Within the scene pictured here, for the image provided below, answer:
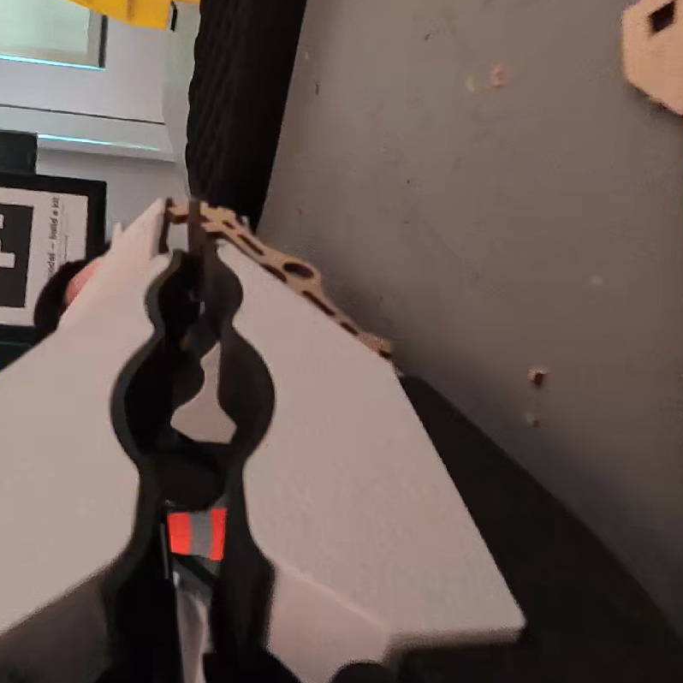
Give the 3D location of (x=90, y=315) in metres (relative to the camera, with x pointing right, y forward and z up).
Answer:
(-0.041, 0.103, 0.004)

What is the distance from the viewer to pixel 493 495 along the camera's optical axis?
0.277 ft

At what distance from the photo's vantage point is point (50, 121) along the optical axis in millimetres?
2489

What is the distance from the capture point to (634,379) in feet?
0.338

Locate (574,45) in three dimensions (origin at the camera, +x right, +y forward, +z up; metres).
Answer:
(0.034, 0.115, 0.047)

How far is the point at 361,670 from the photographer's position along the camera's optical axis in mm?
64

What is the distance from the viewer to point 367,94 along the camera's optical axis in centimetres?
18.8

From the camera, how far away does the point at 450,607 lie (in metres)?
0.072

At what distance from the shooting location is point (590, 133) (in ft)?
0.367

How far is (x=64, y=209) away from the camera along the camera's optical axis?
0.843 metres

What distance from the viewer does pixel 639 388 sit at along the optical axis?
102mm
